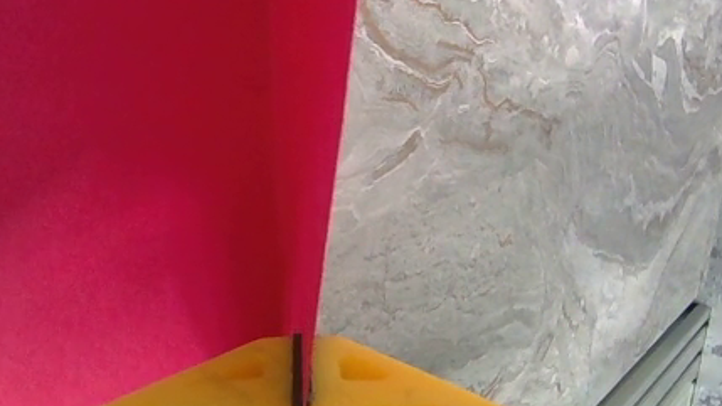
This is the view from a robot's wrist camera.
Question: fingertips to the paper @ (47, 58), forward component along the gripper's pointing direction only?
Answer: Looks like 3.3 cm.

Question: lateral delta fingertips to the paper @ (47, 58)
Answer: Something like 4.1 cm to the left.

Question: To get the paper @ (47, 58) straight ahead of the gripper, up or down in its camera view?
Answer: Up, in the image.

